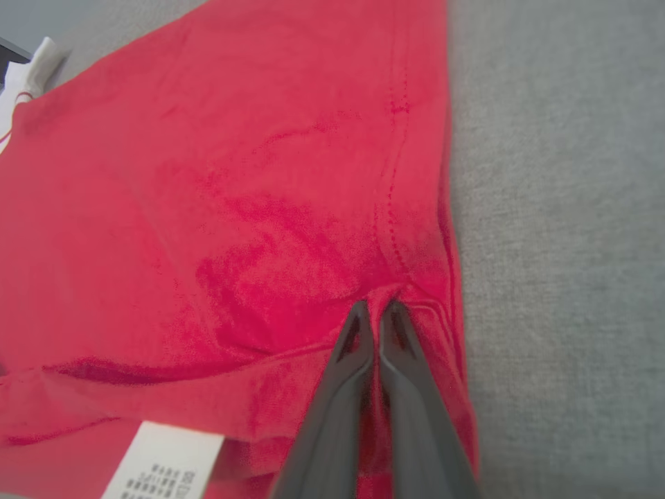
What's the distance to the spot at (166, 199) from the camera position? Approximately 14.9 centimetres.
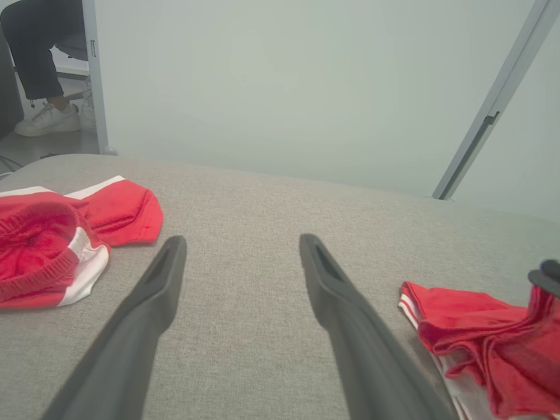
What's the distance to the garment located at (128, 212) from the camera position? Approximately 29.0 centimetres.
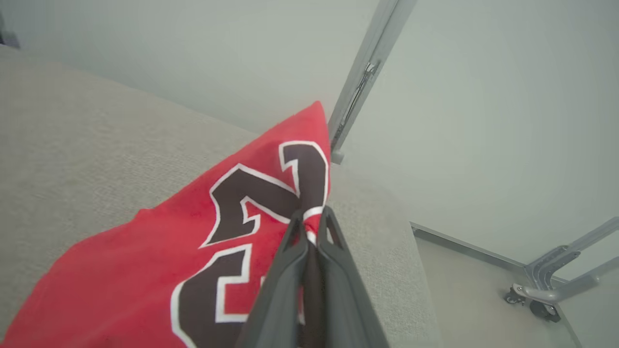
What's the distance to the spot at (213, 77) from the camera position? Approximately 59.6 centimetres.
